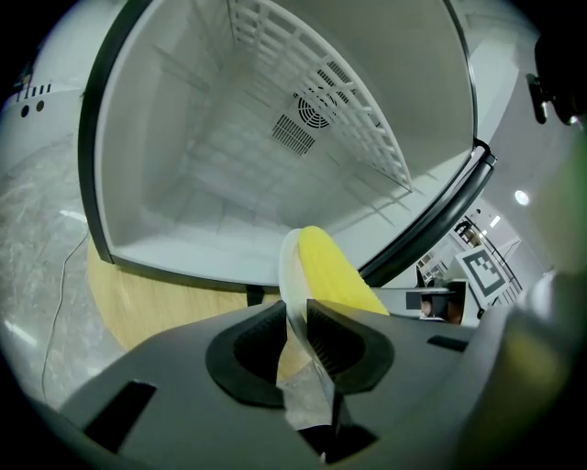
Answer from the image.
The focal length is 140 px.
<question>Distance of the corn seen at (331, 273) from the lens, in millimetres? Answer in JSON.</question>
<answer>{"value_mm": 133}</answer>
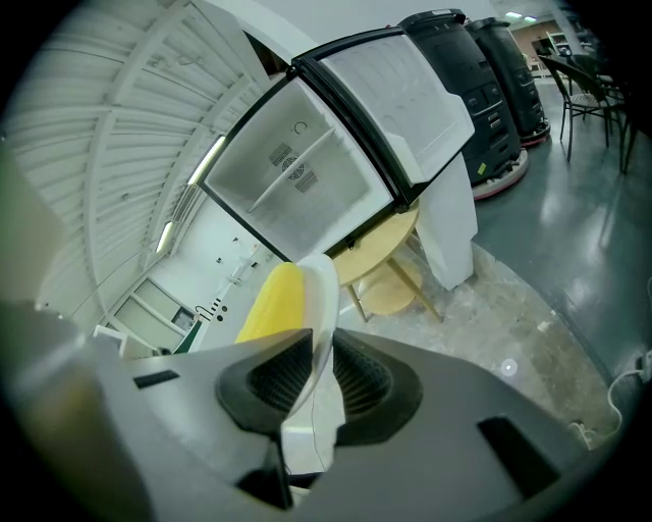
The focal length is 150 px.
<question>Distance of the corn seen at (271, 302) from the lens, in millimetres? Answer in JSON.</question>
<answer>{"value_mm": 131}</answer>
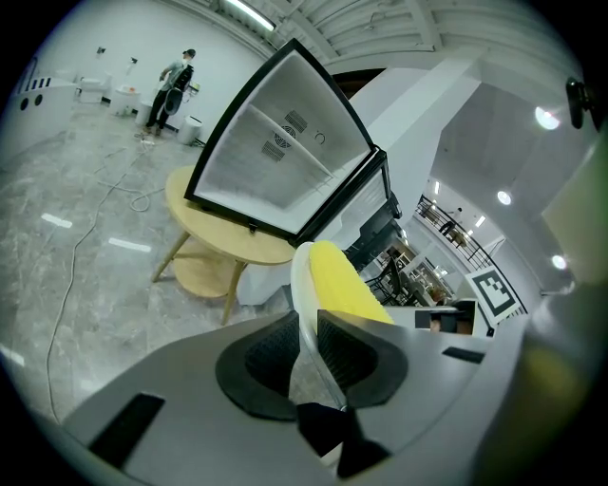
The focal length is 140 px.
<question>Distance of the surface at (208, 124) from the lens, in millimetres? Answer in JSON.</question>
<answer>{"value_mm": 2004}</answer>
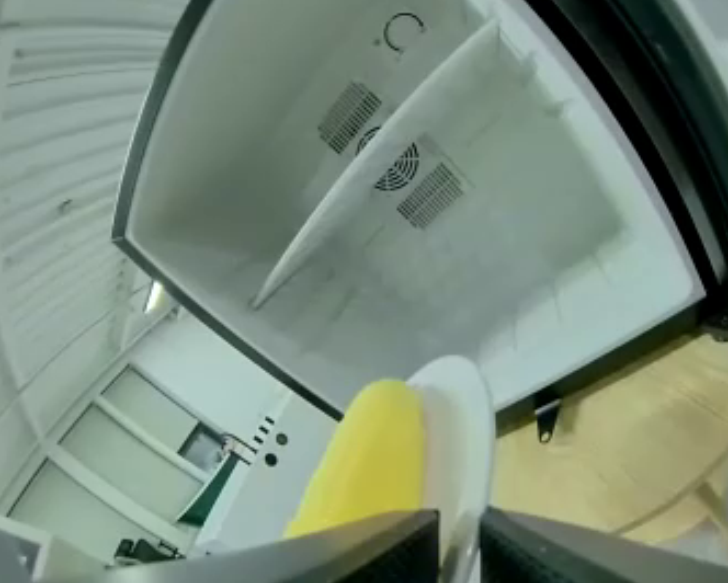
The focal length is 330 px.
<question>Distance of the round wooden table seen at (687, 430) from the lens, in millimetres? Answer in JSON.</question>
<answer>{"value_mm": 155}</answer>
